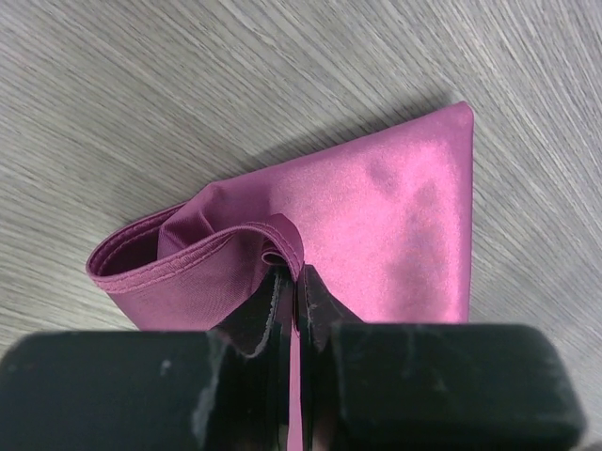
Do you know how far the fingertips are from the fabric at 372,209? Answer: 51 millimeters
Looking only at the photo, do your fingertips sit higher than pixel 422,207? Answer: no
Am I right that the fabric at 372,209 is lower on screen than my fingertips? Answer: no
